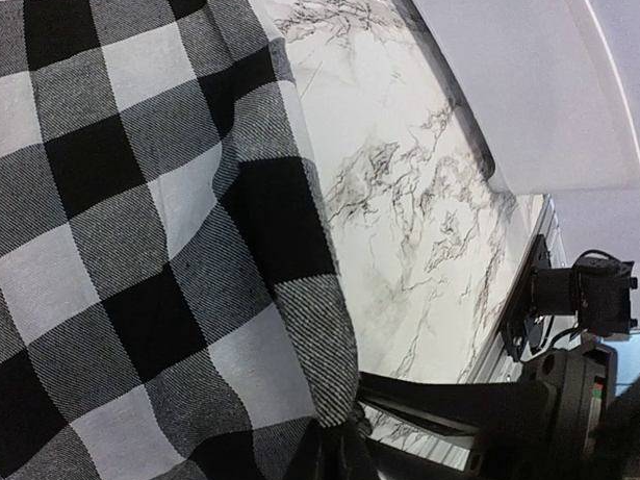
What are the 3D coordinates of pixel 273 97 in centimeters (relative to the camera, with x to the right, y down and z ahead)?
(-1.7, -5.2, 12.1)

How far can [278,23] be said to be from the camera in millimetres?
206

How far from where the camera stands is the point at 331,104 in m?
0.225

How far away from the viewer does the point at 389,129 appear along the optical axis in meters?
0.259

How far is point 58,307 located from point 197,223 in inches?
2.86

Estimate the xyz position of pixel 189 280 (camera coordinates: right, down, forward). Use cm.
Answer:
(-5.7, 1.8, 14.7)

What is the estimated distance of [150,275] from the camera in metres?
0.139

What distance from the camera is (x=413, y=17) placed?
31.0cm

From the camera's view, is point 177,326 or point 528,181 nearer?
point 177,326

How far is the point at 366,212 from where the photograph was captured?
23.4cm

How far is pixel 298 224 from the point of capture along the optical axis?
100 millimetres

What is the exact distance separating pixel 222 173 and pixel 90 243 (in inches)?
2.73

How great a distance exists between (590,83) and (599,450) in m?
0.263

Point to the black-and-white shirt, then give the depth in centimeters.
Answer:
(126, 255), 13.4 centimeters

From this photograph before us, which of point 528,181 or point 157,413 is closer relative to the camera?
point 157,413

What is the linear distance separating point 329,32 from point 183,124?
147 mm

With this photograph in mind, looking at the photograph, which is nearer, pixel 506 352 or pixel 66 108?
pixel 66 108

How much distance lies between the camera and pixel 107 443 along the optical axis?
11.4 cm
